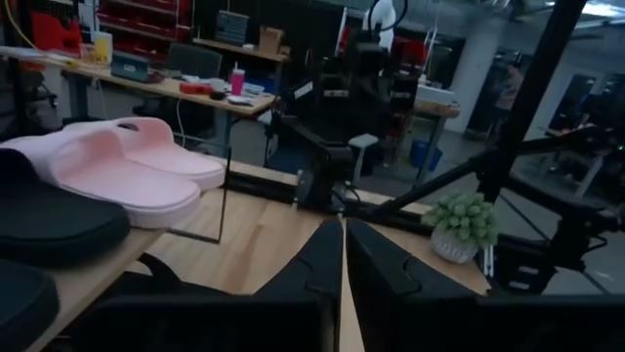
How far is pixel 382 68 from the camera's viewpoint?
22.99 inches

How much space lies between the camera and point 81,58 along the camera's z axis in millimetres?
2584

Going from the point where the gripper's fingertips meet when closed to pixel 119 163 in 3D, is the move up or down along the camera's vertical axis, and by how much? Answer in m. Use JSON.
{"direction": "up", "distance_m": 0.038}

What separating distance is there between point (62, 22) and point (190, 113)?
1.368m

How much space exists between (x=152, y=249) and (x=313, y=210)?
1.199 ft

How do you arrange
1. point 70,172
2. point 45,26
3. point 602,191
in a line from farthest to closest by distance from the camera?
point 602,191
point 45,26
point 70,172

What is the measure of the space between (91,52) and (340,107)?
293.7cm

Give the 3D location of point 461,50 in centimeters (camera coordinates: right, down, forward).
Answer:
(216.1, -189.2, 462.2)

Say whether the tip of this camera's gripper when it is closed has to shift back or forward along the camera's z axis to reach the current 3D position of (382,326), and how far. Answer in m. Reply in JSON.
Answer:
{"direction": "back", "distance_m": 0.040}

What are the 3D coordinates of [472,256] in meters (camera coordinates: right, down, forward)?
(0.321, 0.159, 0.642)

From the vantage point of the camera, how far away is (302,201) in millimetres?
755

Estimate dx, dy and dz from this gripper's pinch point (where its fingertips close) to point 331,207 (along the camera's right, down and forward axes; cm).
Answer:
(3.0, 5.0, 64.7)

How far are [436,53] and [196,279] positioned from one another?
504.6 centimetres

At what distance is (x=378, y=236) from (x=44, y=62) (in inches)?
122.20

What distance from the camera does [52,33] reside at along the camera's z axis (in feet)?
8.642

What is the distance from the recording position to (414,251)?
26.14 inches

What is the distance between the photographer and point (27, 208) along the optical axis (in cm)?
27.3

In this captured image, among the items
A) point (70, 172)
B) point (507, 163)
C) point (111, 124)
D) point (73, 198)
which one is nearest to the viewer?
point (73, 198)

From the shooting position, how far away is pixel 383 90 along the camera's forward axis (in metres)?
0.549

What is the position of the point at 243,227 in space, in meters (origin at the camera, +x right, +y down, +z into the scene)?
(-0.143, 0.097, 0.634)

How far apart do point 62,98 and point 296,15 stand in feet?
10.213

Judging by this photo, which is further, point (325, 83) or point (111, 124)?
point (325, 83)

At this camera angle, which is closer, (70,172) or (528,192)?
(70,172)

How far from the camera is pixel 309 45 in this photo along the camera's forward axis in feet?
15.284

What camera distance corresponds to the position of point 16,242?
23.5 cm

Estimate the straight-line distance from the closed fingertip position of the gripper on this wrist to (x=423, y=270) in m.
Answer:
0.044
